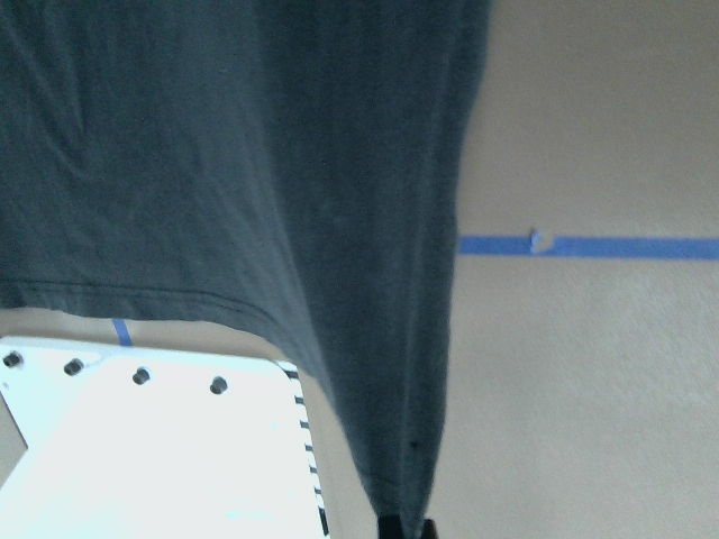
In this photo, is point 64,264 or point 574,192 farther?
point 64,264

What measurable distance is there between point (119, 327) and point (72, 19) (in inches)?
7.58

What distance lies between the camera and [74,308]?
353 millimetres

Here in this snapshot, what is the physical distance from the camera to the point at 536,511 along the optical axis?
305 millimetres

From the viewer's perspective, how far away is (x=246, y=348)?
12.77 inches

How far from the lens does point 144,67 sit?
0.256 metres

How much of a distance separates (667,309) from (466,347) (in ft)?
0.309

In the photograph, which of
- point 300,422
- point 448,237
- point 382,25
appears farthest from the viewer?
point 300,422

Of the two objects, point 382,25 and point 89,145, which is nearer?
point 382,25

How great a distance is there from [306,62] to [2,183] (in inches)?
8.63

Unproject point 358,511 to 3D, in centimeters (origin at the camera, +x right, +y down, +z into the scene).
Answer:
(-0.1, 16.7, 35.6)

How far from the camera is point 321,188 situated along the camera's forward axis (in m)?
0.247

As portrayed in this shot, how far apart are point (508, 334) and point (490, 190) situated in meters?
0.075

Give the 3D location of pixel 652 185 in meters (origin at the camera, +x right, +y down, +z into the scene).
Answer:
(0.119, -0.034, 0.212)

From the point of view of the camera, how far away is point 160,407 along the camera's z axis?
0.354 meters

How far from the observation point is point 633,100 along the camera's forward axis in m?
0.201

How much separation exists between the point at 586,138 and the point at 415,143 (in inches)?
2.79

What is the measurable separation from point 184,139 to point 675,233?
0.234m

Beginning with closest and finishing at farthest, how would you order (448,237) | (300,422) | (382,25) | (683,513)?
(382,25) → (448,237) → (683,513) → (300,422)

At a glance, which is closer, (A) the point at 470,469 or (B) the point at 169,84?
(B) the point at 169,84

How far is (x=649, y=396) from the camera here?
9.89 inches

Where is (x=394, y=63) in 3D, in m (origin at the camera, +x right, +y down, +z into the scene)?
(0.014, -0.086, 0.217)

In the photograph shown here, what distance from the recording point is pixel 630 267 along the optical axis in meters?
0.228
